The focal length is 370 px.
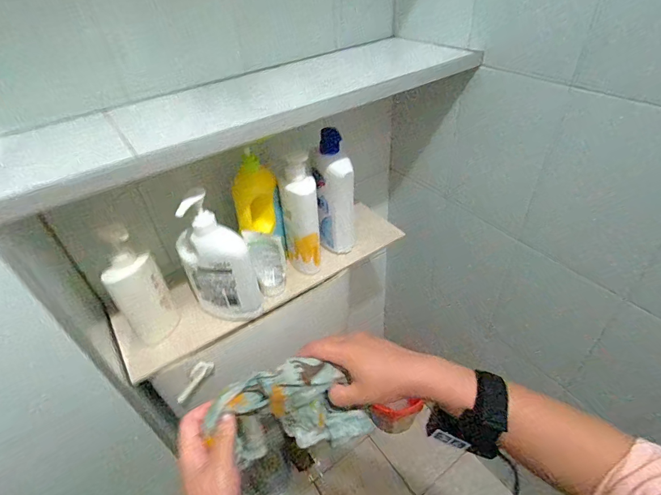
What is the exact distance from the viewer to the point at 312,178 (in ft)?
2.137

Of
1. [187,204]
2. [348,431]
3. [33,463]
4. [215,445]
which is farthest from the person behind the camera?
[33,463]

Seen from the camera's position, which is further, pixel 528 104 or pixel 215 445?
pixel 528 104

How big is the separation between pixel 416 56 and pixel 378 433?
1.231 m

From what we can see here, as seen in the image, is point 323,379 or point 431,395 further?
point 323,379

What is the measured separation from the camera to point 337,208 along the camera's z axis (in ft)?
2.406

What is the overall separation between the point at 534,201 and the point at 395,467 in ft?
3.393

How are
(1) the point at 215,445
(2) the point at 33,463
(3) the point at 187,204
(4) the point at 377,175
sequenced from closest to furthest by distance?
(1) the point at 215,445, (3) the point at 187,204, (2) the point at 33,463, (4) the point at 377,175

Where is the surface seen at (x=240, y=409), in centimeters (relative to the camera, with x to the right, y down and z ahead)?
(-9.0, 16.1, 36.8)

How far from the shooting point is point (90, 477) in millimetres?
719

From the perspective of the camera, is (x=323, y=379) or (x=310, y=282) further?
(x=310, y=282)

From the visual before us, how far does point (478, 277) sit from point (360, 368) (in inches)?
29.52

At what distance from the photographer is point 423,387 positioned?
1.193 feet

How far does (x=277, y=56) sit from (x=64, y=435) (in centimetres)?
83.1

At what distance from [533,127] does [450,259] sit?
46.9cm

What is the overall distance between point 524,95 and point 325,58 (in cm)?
39.9

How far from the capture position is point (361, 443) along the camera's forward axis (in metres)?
1.330

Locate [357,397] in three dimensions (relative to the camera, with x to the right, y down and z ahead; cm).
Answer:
(2.7, 15.1, 37.1)

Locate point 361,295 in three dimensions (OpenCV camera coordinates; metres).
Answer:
(0.110, 0.170, 1.315)

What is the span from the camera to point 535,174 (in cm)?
73.9

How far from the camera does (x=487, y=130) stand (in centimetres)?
76.5

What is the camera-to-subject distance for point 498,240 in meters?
0.915

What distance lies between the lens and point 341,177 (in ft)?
2.252
